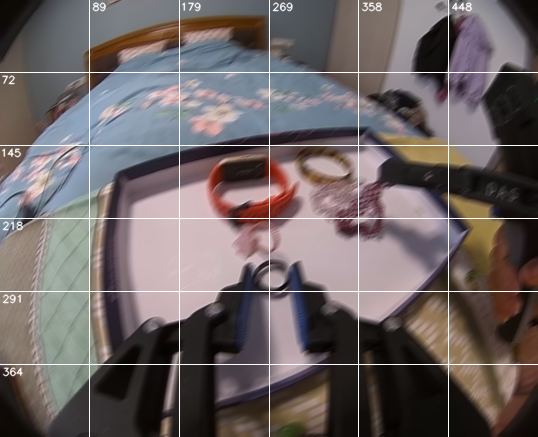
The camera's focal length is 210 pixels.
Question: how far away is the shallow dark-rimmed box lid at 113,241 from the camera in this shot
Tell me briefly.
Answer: Roughly 0.114 metres.

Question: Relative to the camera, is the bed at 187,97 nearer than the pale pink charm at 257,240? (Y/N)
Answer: N.

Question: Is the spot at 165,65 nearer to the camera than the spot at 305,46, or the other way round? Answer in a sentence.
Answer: The spot at 165,65 is closer.

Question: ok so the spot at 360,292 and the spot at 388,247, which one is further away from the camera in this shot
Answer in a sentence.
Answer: The spot at 388,247 is further away.

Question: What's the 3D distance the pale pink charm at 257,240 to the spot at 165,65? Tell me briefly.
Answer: 1.420 metres or so.

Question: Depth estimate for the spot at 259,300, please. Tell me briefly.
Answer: Roughly 0.123 metres.

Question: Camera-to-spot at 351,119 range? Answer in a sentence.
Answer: It's about 0.545 metres away.

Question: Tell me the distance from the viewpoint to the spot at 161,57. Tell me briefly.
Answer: Maybe 1.100 metres.

